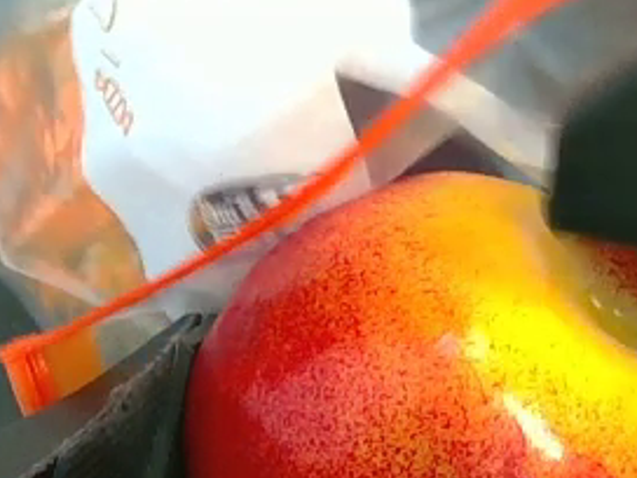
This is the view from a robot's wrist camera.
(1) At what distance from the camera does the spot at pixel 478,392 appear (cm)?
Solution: Close to 9.4 cm.
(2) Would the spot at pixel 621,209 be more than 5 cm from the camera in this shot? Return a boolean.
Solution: True
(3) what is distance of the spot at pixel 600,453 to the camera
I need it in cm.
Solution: Depth: 9.3 cm.
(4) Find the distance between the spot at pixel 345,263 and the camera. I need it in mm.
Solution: The camera is 106 mm from the spot at pixel 345,263.
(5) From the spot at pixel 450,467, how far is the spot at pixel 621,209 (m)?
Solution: About 0.031 m, straight-line.
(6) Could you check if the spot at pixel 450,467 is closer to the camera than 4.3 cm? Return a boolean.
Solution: False
